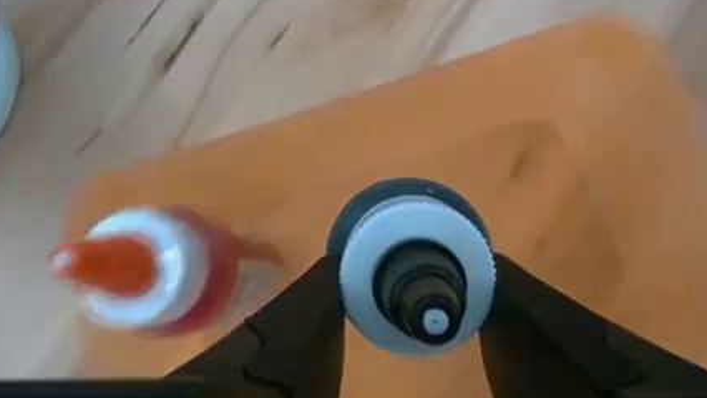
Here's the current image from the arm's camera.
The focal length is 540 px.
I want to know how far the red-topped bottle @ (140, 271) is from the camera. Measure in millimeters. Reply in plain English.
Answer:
Relative to the camera, the red-topped bottle @ (140, 271) sits at a depth of 120mm.
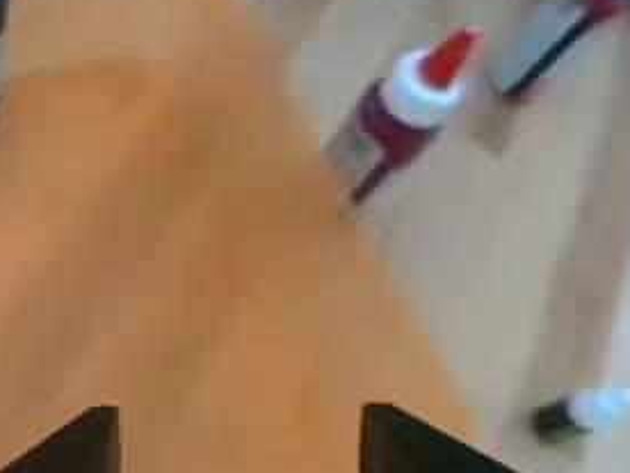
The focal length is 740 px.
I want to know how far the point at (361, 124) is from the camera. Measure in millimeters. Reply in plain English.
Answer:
Relative to the camera, the point at (361, 124) sits at a depth of 325mm.
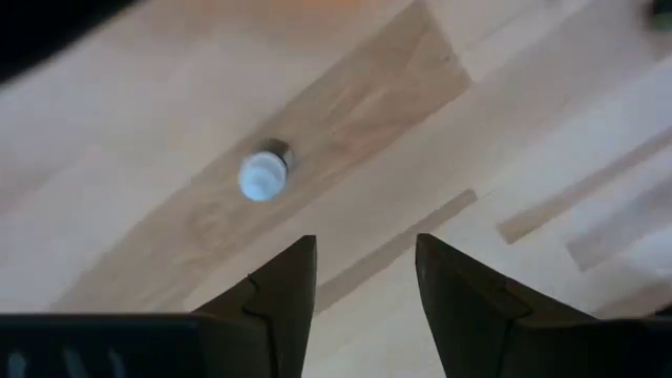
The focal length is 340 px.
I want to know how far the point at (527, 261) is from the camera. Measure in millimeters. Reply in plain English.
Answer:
Relative to the camera, the point at (527, 261) sits at a depth of 200mm.
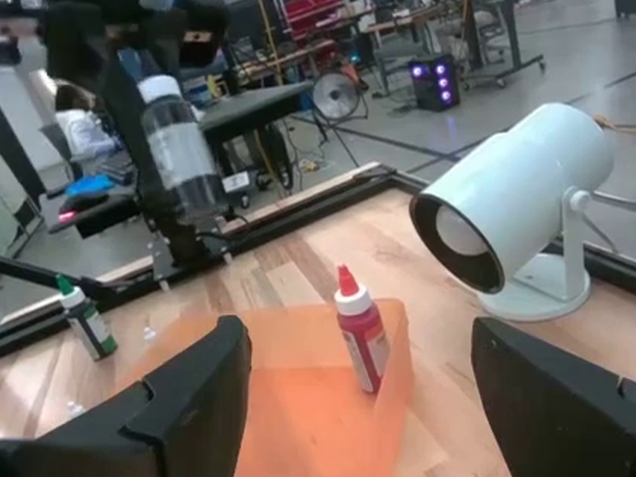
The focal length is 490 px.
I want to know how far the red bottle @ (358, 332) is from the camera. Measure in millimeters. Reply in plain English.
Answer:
Relative to the camera, the red bottle @ (358, 332) sits at a depth of 395mm.
